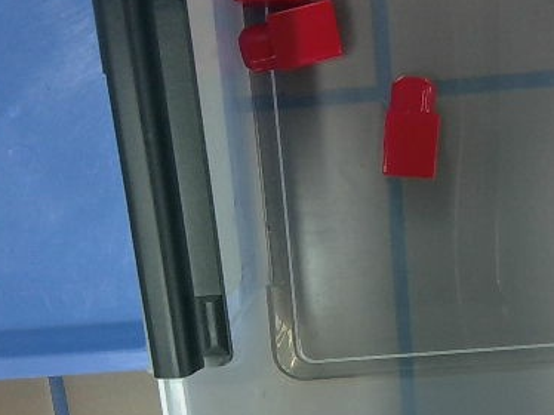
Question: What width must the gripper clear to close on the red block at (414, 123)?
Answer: 31 millimetres

